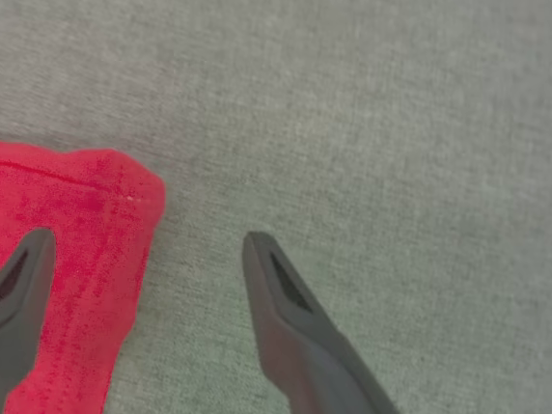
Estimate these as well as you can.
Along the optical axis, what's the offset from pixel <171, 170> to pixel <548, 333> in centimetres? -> 3.0
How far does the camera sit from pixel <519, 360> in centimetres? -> 17.7
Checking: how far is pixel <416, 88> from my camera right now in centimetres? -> 17.9
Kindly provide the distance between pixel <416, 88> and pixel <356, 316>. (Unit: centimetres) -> 8.0
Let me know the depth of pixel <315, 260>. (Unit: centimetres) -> 16.1
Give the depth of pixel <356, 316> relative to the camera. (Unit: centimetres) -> 16.3
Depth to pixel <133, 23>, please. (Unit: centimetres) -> 15.3
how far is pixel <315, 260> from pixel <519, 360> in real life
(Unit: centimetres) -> 7.1
